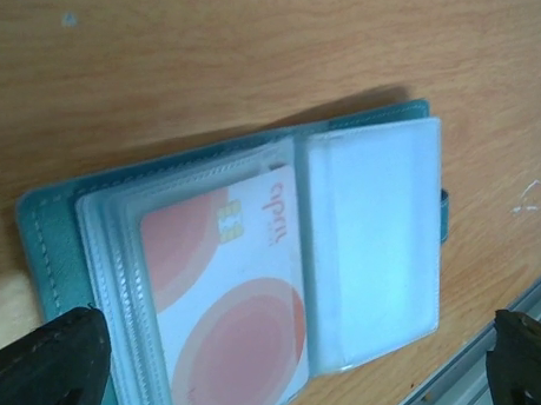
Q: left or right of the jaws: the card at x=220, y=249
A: Left.
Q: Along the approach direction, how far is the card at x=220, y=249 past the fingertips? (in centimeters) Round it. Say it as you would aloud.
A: Four centimetres.
